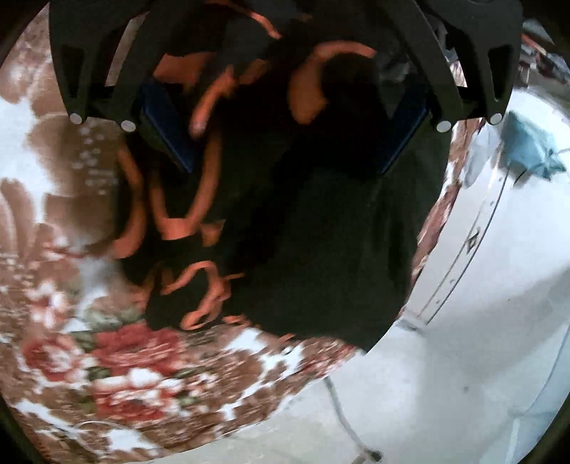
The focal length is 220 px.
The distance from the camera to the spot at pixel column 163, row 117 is 7.2 cm.
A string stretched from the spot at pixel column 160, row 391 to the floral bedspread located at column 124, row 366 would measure 10.2 cm.
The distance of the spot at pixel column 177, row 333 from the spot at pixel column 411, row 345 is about 119.9 cm.
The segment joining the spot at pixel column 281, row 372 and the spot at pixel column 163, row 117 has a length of 58.0 cm.
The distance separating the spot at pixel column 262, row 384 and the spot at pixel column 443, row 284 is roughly 109.6 cm.
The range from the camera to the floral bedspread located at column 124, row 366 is 19.9 cm.
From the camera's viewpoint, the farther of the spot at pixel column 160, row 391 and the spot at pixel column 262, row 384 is the spot at pixel column 262, row 384.
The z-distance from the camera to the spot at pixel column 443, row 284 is 96.9 cm.
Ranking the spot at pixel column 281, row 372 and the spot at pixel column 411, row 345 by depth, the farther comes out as the spot at pixel column 411, row 345.
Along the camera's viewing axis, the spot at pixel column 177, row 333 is 23.4 cm out.
